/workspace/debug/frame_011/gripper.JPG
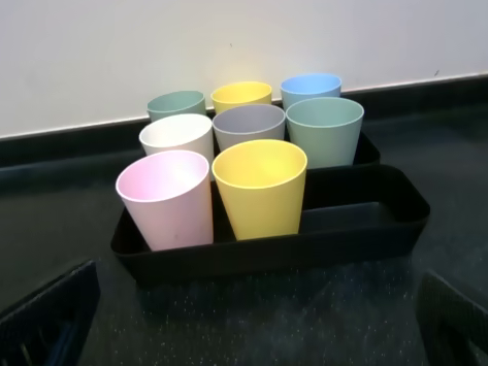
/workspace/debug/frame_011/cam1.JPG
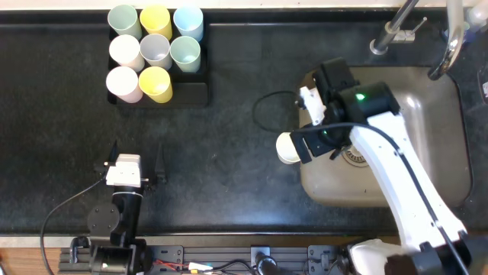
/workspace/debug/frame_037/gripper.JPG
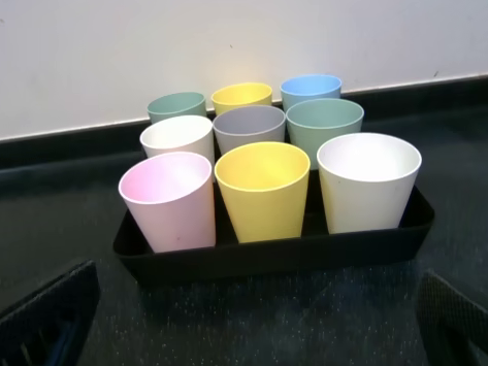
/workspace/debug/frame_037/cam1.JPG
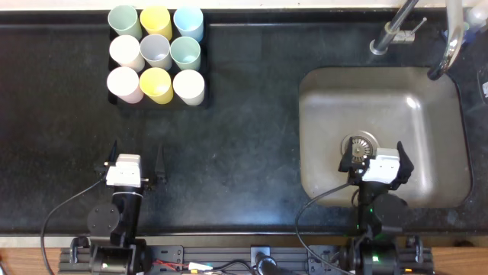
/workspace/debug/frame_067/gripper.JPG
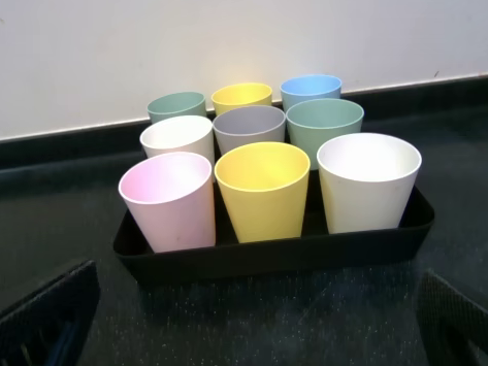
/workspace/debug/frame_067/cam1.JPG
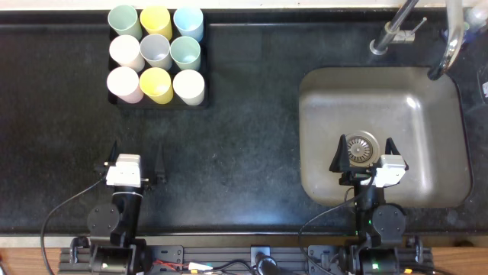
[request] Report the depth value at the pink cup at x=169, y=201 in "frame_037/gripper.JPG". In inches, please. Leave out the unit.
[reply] 9.5
